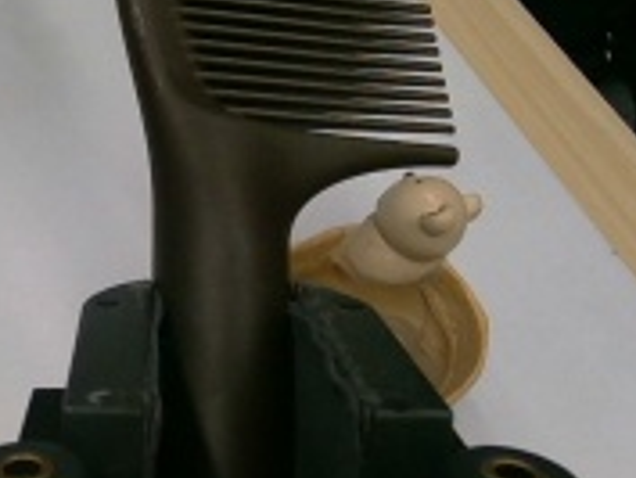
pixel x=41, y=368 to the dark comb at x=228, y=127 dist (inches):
8.3
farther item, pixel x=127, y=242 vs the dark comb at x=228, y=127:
pixel x=127, y=242
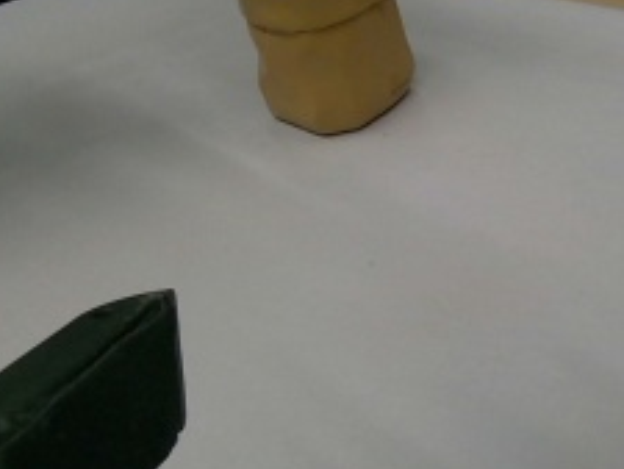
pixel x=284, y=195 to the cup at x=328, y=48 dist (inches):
2.9
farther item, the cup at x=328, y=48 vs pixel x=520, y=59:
pixel x=520, y=59
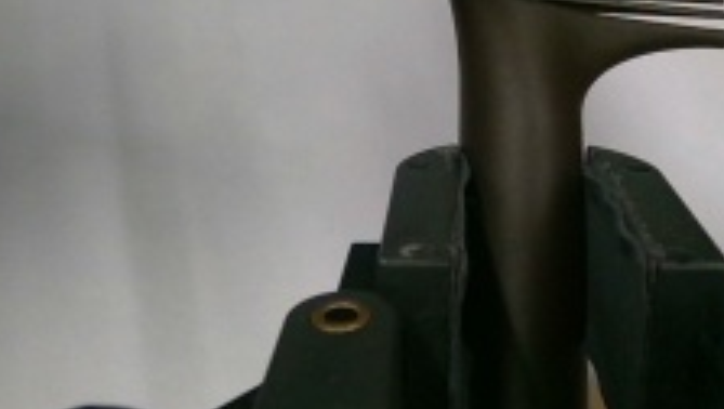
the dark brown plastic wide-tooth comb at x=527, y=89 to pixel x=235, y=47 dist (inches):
10.4
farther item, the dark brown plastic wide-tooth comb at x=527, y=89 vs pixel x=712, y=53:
pixel x=712, y=53
